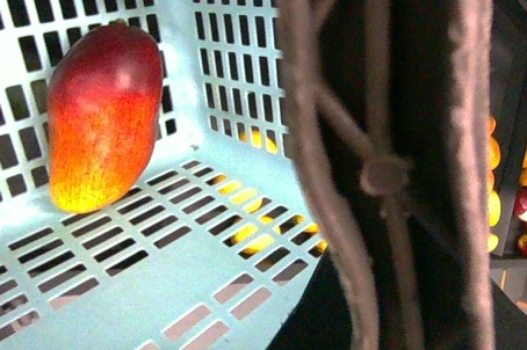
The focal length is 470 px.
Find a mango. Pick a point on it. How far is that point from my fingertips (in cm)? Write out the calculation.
Where the fingertips would meet: pixel (378, 192), depth ≈ 10.2 cm
Mango: pixel (105, 116), depth ≈ 25.1 cm
Forward = object depth - fingertip depth = 25.1 - 10.2 = 14.9 cm
Right of the fingertips ≈ -13.4 cm
Down from the fingertips ≈ -1.4 cm
Straight-line distance = √(forward² + right² + down²) = √(14.9² + (-13.4)² + (-1.4)²) = 20.1 cm
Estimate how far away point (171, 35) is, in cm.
32.7
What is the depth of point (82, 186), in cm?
26.5
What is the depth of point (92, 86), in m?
0.245
